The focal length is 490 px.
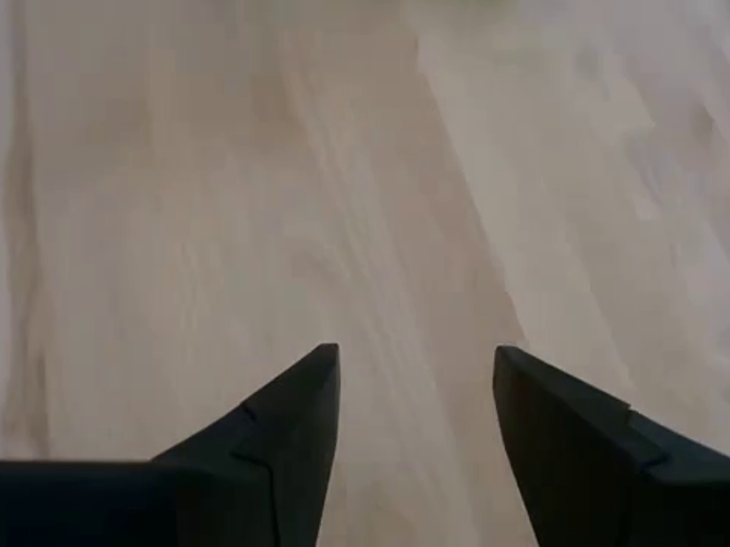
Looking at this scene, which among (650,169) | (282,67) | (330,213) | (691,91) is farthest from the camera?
(691,91)

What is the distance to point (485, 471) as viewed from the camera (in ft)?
0.629

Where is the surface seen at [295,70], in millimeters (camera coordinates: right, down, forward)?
(-35, -102, 247)

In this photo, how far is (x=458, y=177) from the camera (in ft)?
0.800

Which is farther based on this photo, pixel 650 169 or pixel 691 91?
pixel 691 91

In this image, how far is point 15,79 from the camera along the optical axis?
213 mm

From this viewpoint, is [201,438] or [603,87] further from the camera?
[603,87]

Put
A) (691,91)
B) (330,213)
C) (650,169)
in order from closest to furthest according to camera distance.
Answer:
(330,213) → (650,169) → (691,91)

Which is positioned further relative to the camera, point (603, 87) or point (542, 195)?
point (603, 87)

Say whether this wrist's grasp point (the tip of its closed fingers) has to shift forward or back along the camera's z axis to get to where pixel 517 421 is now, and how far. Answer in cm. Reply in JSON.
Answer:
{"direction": "back", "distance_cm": 1.8}

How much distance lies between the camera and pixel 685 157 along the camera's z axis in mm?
286

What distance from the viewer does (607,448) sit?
0.207ft

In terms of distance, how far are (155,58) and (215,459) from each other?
229mm

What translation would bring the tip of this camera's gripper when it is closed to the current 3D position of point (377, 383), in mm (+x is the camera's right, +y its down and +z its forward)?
(-8, 25, 87)

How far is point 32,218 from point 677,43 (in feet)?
1.282

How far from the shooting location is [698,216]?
270 mm

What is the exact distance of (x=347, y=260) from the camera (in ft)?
0.702

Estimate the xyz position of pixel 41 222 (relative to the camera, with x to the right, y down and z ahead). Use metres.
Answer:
(-0.126, -0.020, 0.193)

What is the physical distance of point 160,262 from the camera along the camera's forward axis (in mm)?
196

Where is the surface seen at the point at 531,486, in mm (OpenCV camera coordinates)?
(29, 38, 86)

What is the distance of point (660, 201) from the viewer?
26.8 centimetres

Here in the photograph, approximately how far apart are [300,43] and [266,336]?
156 millimetres

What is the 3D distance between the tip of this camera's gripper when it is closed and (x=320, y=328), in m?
0.096

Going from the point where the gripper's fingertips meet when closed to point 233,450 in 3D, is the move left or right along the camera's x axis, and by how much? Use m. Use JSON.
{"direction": "left", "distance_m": 0.029}

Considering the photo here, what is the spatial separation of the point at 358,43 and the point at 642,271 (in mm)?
190

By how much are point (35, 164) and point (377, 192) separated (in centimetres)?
14.3

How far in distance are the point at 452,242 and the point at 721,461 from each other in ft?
0.569
